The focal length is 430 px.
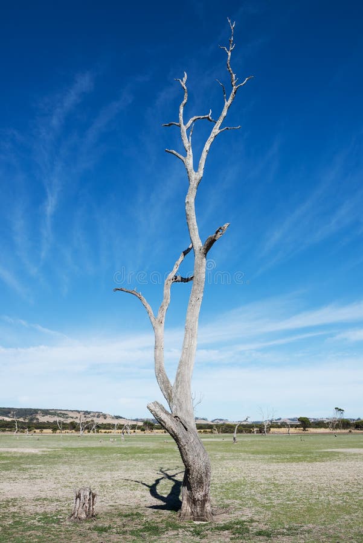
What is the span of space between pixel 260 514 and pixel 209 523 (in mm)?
1603

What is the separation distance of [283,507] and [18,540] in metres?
6.47

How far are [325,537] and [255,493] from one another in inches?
233

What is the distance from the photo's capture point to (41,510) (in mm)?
10898

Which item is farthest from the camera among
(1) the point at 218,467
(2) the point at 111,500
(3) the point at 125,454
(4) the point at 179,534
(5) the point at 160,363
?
(3) the point at 125,454

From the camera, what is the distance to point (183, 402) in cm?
969

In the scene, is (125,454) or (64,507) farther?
(125,454)

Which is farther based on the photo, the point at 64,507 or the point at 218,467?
the point at 218,467

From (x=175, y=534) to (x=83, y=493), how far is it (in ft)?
8.53

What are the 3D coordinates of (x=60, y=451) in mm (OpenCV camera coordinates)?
(-9473, 14069, 33312)

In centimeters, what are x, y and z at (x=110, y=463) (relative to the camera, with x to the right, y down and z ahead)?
(-407, 1105, 2461)

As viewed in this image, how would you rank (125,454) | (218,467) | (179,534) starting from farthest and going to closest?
1. (125,454)
2. (218,467)
3. (179,534)

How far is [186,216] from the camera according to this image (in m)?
11.3

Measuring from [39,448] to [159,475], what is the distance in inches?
870

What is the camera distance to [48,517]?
1005 centimetres

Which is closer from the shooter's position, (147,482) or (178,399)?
(178,399)

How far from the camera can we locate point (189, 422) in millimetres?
9617

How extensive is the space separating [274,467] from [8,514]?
14.9 metres

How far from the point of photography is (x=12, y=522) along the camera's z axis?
9.43 m

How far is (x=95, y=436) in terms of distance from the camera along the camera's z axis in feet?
237

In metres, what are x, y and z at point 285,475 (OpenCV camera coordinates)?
(4.42, 8.63, 18.08)

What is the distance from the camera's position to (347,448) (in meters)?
35.9

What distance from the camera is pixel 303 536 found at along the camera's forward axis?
800cm
